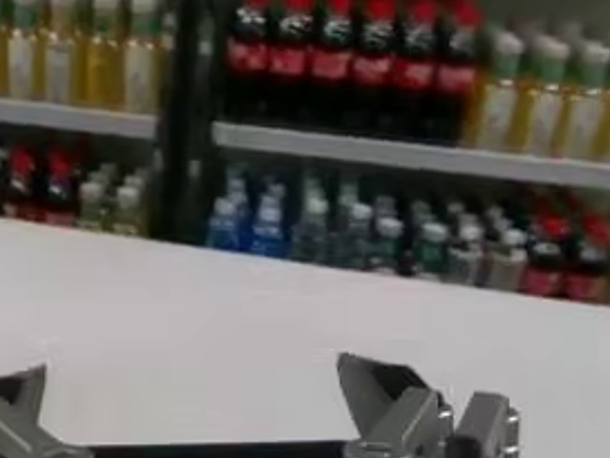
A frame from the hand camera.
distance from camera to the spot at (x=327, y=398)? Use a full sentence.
Seen from the camera, the spot at (x=327, y=398) lies at a depth of 0.45 m.

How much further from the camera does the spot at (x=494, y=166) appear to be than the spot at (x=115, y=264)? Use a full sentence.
The additional distance from the camera to the spot at (x=494, y=166), beyond the spot at (x=115, y=264), is 0.76 m.

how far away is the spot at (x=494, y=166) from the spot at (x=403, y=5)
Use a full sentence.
The distance separating the spot at (x=403, y=5) and the spot at (x=494, y=166) is roughly 0.33 m.

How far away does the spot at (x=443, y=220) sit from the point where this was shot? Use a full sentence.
Looking through the camera, the spot at (x=443, y=220) is about 1.50 m away.

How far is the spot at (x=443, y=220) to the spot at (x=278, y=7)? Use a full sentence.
The spot at (x=443, y=220) and the spot at (x=278, y=7) sit about 0.52 m from each other.

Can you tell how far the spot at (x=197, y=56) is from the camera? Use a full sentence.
From where the picture was taken, the spot at (x=197, y=56) is about 1.18 m away.

